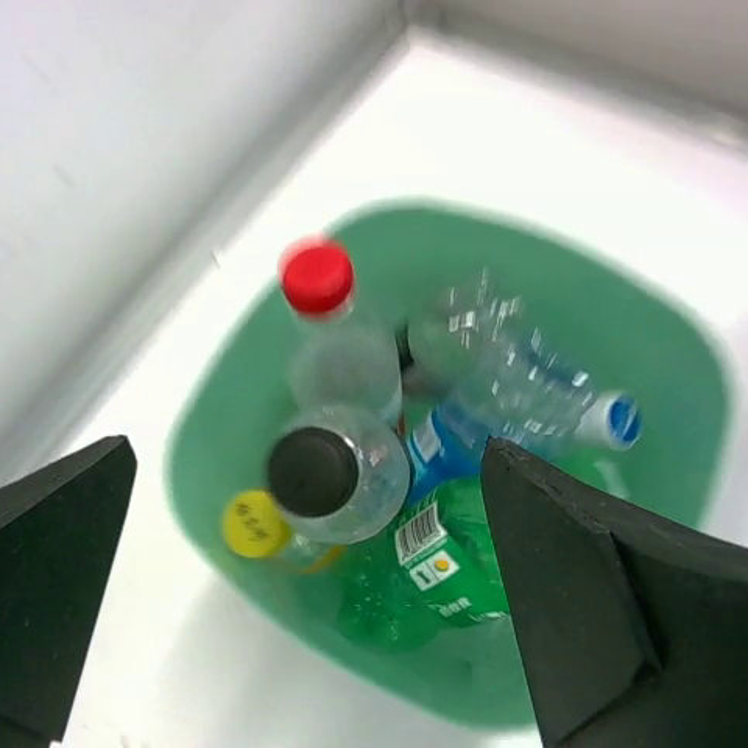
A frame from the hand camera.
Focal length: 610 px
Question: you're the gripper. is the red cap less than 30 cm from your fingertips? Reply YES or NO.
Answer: YES.

